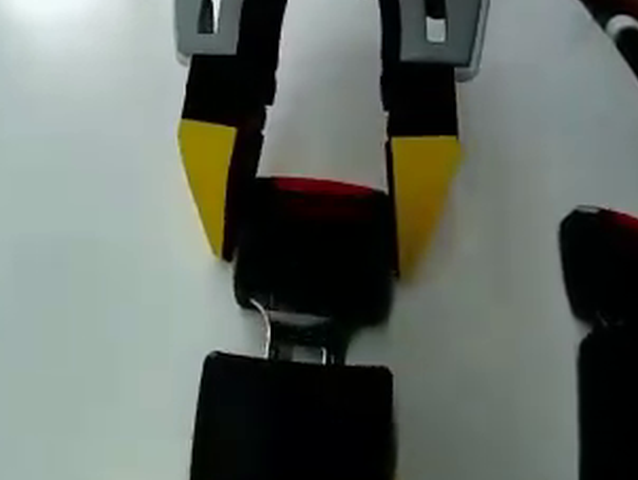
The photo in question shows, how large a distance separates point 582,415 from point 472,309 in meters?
0.058

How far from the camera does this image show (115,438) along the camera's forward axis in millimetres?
122

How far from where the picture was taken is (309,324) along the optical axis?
13.7 centimetres

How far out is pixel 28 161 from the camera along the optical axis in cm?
18.5

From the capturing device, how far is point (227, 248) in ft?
0.502

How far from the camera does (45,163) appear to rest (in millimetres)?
184

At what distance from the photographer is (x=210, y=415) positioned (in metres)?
0.099

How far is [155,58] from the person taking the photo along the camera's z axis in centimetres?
23.1

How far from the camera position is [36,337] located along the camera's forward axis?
0.138m

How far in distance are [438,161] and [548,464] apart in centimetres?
10.8

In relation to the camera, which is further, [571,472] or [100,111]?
[100,111]

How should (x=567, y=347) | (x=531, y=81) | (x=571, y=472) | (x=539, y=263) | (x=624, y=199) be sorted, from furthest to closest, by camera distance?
(x=531, y=81)
(x=624, y=199)
(x=539, y=263)
(x=567, y=347)
(x=571, y=472)

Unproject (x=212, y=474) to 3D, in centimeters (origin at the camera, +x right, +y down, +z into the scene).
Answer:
(-2.4, 5.4, 9.2)

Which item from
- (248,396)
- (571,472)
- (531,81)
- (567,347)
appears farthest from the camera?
(531,81)

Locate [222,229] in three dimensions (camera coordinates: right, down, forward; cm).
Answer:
(-3.2, -0.4, 14.7)

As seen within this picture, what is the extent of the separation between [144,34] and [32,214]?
144 mm

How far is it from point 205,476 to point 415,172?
10.1 cm

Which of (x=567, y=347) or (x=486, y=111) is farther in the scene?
(x=486, y=111)

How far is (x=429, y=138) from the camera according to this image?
12.7 centimetres

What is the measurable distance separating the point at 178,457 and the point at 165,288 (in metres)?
0.060

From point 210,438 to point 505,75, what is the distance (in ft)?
0.832

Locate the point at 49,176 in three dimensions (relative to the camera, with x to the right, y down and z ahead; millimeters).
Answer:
(-123, -34, 180)

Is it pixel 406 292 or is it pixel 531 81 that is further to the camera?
pixel 531 81
